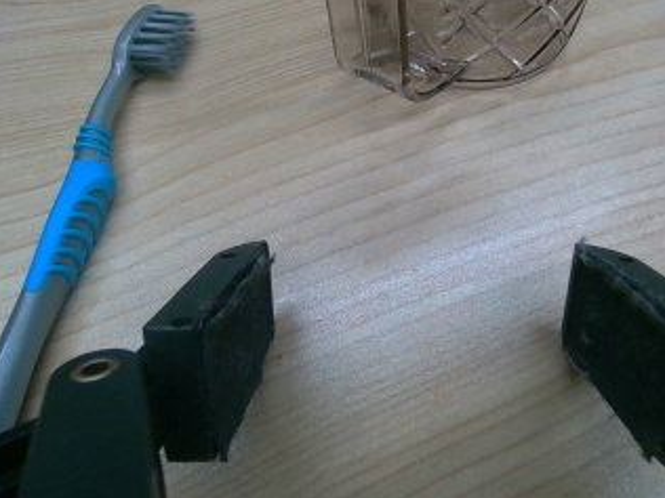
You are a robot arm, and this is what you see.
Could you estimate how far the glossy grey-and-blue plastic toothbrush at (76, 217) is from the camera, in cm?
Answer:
Around 11.5 cm.
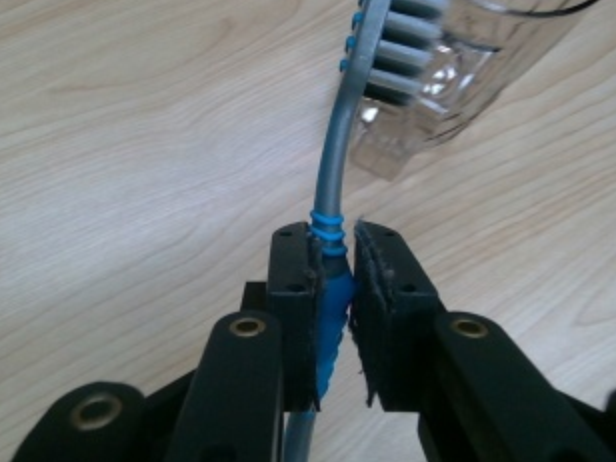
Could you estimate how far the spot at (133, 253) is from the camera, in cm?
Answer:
Around 19.5 cm.
